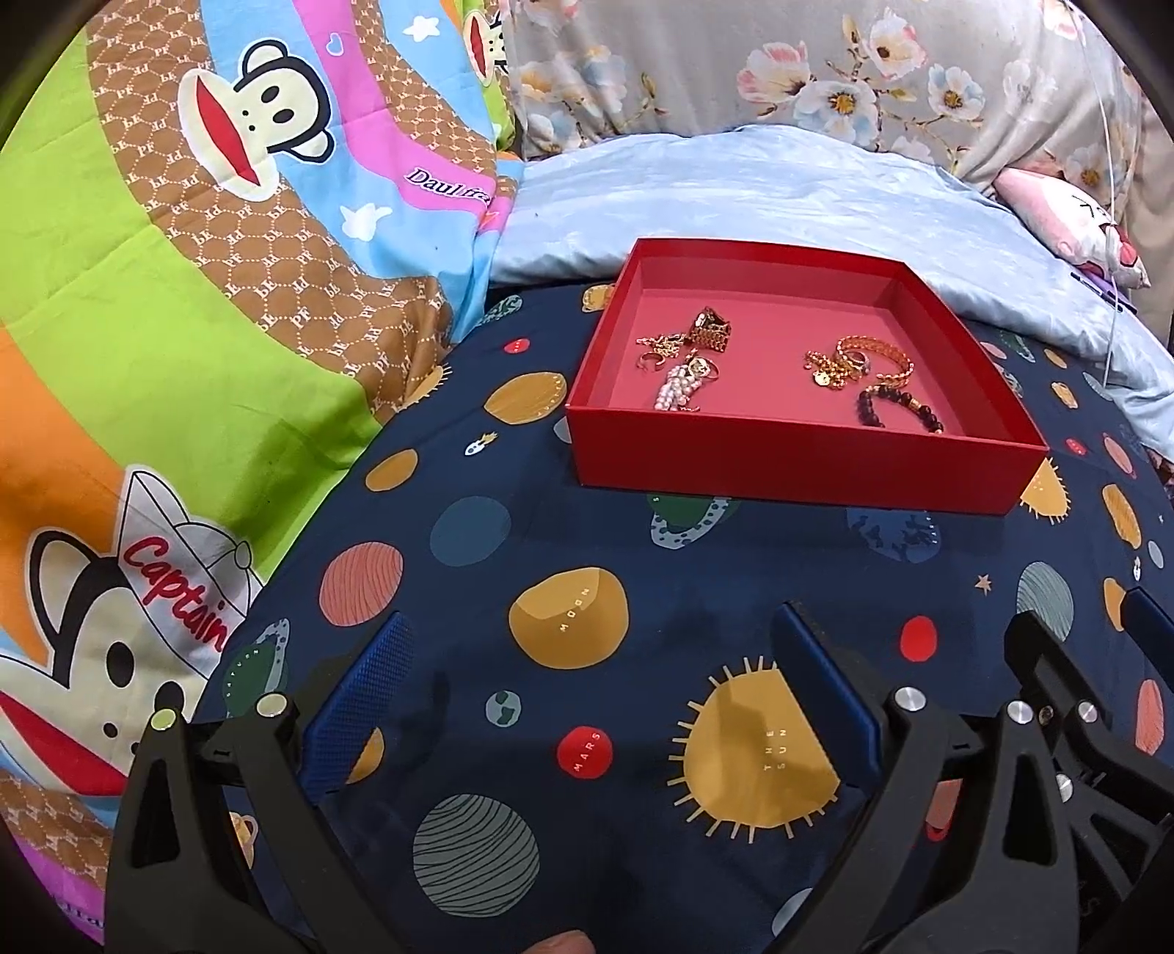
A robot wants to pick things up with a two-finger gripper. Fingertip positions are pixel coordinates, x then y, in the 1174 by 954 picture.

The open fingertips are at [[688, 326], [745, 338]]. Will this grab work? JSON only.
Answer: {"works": true}

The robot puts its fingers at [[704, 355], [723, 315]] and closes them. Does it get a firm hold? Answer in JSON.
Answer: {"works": false, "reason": "slips"}

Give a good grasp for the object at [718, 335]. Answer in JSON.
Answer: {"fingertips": [[668, 346], [739, 320]]}

